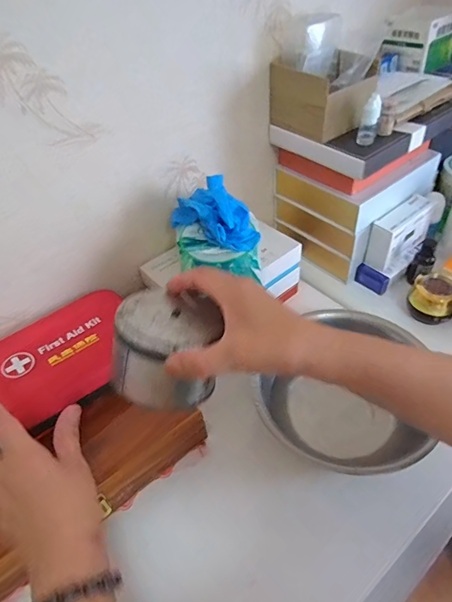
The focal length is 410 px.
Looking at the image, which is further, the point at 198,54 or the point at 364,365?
the point at 198,54

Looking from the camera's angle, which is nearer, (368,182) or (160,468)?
(160,468)

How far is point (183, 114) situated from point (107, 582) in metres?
0.48

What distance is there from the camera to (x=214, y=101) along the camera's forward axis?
0.53 metres

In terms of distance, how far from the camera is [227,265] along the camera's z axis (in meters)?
0.48

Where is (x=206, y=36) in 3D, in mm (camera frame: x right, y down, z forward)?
(-22, -302, 474)

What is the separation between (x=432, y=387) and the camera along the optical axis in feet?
1.01

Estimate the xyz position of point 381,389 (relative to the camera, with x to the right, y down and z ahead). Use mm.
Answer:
(118, 67, 311)

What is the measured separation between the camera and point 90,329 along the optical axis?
484 mm

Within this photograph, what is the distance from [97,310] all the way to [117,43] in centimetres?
28.7

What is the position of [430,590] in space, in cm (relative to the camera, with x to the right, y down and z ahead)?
(59.2, 83.7, 118.1)

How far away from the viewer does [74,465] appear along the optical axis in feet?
1.08

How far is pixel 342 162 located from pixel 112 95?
11.29 inches

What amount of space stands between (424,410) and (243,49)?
460 millimetres

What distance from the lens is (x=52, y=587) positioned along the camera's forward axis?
0.916 feet

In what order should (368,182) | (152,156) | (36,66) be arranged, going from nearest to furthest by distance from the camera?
(36,66)
(152,156)
(368,182)

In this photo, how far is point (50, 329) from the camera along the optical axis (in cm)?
48.4

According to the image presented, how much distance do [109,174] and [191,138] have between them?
122 mm

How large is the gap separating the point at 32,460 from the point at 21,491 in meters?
0.02

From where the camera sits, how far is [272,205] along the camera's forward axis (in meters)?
0.68

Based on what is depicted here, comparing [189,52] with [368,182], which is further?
[368,182]

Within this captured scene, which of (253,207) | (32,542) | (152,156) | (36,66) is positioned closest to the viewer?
(32,542)

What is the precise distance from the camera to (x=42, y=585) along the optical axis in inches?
11.12
